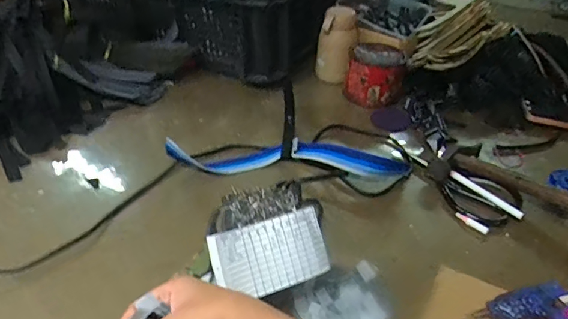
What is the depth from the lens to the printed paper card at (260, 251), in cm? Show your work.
Edge pixels: (213, 273), (324, 239)
True size parallel to the image plane ≈ 10.1 cm
Size in pixels = √((324 - 213)² + (273 - 239)²) = 116 px
Focal length ≈ 440 px
Distance from the camera = focal length × true size / size in pixels = 440 × 10.1 / 116 = 38.3 cm
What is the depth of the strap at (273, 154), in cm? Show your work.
Edge pixels: (174, 159), (404, 162)
True size parallel to the image plane ≈ 32.9 cm
Size in pixels = √((404 - 174)² + (162 - 159)²) = 230 px
Distance from the camera = focal length × true size / size in pixels = 440 × 32.9 / 230 = 62.9 cm
